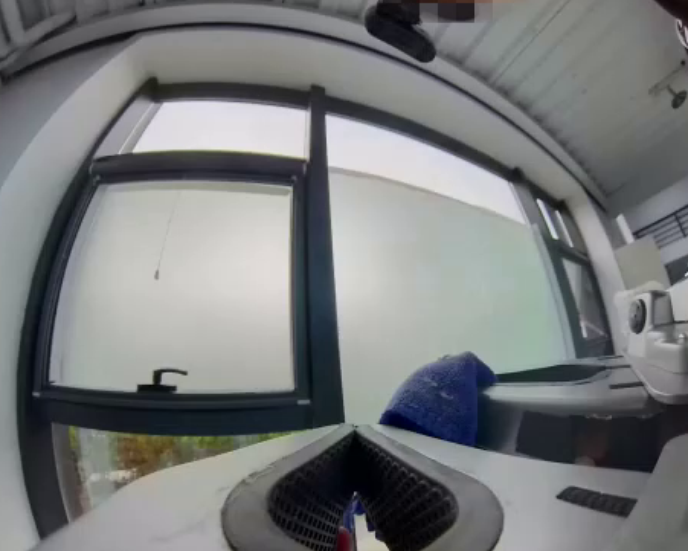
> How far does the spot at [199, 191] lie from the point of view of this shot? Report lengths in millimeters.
I'd say 840 millimeters.
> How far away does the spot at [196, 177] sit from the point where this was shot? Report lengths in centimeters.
83.7 centimeters or so.
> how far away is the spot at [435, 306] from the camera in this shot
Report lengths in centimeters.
Close to 91.1 centimeters.
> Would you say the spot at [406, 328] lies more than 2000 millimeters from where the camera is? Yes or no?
no
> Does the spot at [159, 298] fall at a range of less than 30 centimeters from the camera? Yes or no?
no
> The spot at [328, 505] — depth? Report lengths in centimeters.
Maybe 6.8 centimeters.
